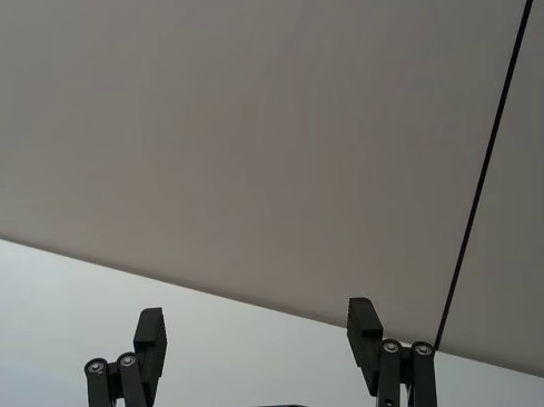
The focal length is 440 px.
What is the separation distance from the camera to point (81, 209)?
1.711 feet

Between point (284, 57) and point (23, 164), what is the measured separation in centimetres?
34.6

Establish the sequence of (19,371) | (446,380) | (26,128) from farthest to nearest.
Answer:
(26,128) > (446,380) > (19,371)

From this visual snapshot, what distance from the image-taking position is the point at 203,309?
47.4cm

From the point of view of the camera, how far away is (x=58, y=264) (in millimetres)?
513

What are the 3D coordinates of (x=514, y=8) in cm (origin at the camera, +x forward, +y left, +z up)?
(37.0, -20.0, 16.2)

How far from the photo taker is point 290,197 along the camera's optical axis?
46.1cm

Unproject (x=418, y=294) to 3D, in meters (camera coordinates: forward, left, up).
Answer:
(0.462, -0.152, -0.094)

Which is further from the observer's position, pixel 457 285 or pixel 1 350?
pixel 457 285

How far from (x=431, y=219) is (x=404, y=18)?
0.190m

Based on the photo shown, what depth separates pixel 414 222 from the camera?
44.2 cm

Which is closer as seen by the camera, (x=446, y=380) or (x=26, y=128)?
(x=446, y=380)

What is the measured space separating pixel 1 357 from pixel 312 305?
0.309m

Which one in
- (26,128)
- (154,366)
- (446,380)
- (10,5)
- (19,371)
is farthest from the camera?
(26,128)

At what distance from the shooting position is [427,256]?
0.449 m

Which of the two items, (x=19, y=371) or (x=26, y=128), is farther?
(x=26, y=128)

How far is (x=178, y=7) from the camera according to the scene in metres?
0.430

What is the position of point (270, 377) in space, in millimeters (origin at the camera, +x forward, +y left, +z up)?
(398, 1, -159)

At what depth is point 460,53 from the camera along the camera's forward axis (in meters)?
0.391

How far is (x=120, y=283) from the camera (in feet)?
1.637

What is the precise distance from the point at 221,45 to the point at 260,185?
147 mm

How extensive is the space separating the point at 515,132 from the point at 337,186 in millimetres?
165

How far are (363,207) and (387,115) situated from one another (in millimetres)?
94
